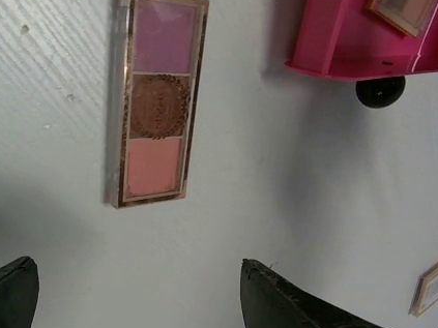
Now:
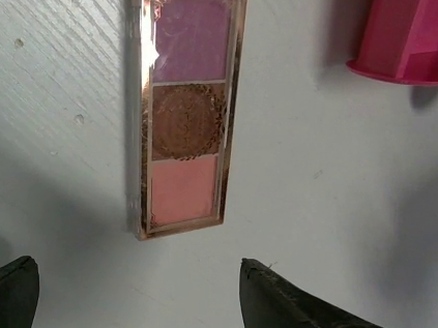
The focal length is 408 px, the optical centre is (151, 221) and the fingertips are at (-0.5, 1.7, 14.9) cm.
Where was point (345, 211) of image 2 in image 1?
[282, 193]
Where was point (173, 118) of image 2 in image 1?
[148, 102]
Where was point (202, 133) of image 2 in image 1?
[170, 117]
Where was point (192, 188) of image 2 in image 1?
[160, 165]
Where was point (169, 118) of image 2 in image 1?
[145, 102]
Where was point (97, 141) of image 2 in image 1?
[84, 118]
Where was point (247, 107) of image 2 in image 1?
[206, 98]
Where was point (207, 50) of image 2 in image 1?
[177, 47]
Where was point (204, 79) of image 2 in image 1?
[174, 71]
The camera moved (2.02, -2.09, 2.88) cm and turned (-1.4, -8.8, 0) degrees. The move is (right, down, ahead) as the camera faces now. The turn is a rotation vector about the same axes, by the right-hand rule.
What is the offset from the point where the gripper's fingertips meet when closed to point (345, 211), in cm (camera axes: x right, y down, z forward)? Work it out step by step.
Match in image 1: (282, 193)
Lens distortion: small
Without the rotation = (282, 193) rotated by (1.4, 8.8, 0) degrees = (356, 181)
Disparity in y = 181 - 211 = -30 px
Pixels from centre = 181 - 221 = -40 px
Depth = (focal length * move down - pixels from centre * move ahead) / disparity = (408 * (-2.09) - (-40) * 2.88) / (-30) = (-852.72 - (-115.2)) / (-30) = -737.52 / (-30) = 24.6 cm
Right of the camera = (x - centre x) * depth / focal length = (345 - 151) * 24.6 / 408 = 11.7 cm
Down from the camera = (y - centre y) * depth / focal length = (211 - 221) * 24.6 / 408 = -0.6 cm
From the fingertips = (right, down, depth) - fingertips = (11.7, -0.6, 24.6) - (-0.5, 1.7, 14.9) = (12.2, -2.3, 9.7) cm
Between the fingers? no
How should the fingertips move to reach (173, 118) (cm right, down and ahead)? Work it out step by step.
Match in image 1: (148, 102)
Lens distortion: small
Without the rotation = (148, 102) rotated by (1.4, 8.8, 0) degrees = (211, 90)
Disparity in x = 211 - 173 = 38 px
Pixels from centre = 211 - 151 = 60 px
Depth = (focal length * move right - pixels from centre * move ahead) / disparity = (408 * 2.02 - 60 * 2.88) / 38 = (824.16 - 172.8) / 38 = 651.36 / 38 = 17.1 cm
Right of the camera = (x - centre x) * depth / focal length = (173 - 151) * 17.1 / 408 = 0.9 cm
Down from the camera = (y - centre y) * depth / focal length = (118 - 221) * 17.1 / 408 = -4.3 cm
From the fingertips = (right, down, depth) - fingertips = (0.9, -4.3, 17.1) - (-0.5, 1.7, 14.9) = (1.4, -6.0, 2.2) cm
Between the fingers? no
